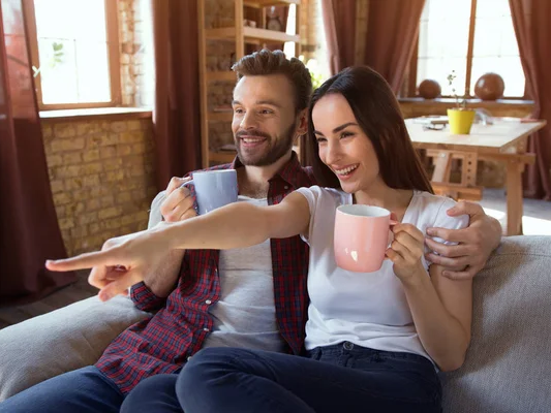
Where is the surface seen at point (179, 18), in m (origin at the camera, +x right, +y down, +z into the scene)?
(-0.67, -1.32, 3.69)

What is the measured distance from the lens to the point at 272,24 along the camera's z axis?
4566 millimetres

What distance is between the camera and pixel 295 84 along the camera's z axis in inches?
63.1

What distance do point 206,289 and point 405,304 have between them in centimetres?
52

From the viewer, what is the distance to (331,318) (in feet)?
4.07

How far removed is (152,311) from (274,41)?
3.49 m

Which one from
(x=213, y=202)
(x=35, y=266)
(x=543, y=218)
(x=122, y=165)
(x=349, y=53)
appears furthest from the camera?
(x=349, y=53)

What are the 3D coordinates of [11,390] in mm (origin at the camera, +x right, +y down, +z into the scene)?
(-580, 406, 1156)

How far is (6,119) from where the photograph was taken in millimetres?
2697

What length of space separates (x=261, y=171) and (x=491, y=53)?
4981mm

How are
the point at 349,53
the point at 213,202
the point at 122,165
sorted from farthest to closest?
the point at 349,53
the point at 122,165
the point at 213,202

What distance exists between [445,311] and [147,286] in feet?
2.59

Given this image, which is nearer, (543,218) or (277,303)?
(277,303)

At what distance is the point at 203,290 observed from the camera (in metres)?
1.39

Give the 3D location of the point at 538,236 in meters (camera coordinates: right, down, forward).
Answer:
(0.65, 0.08, 1.32)

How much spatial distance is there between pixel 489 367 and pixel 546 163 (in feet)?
15.6

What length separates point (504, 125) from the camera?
13.1 ft

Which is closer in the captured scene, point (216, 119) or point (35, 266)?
point (35, 266)

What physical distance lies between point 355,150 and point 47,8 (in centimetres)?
288

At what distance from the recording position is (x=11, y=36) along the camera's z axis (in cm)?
276

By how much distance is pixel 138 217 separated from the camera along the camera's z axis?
12.7 feet

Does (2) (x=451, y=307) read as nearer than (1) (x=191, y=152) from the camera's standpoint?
Yes

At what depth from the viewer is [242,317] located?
1364 mm
